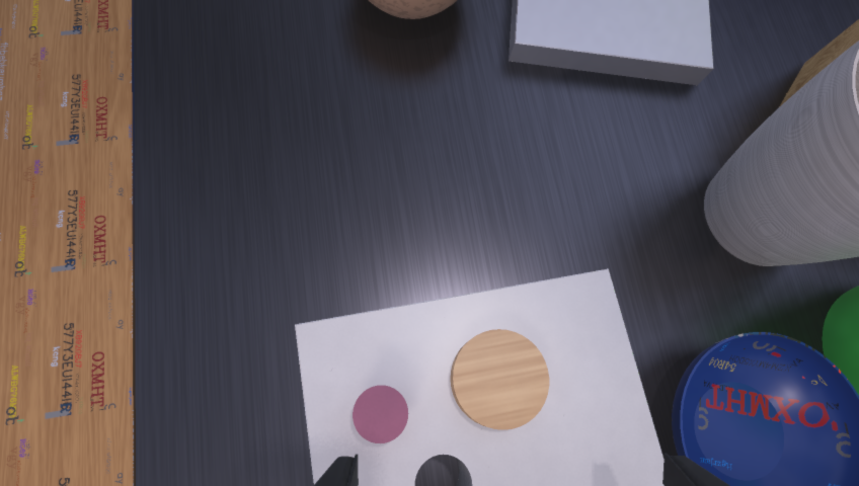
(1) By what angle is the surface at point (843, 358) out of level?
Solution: 81 deg
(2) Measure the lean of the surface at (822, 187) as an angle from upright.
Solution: 3 deg
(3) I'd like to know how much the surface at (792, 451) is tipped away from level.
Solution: 29 deg
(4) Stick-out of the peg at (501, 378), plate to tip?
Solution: 0.9 centimeters
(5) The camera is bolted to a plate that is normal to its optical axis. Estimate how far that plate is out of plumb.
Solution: 73 deg
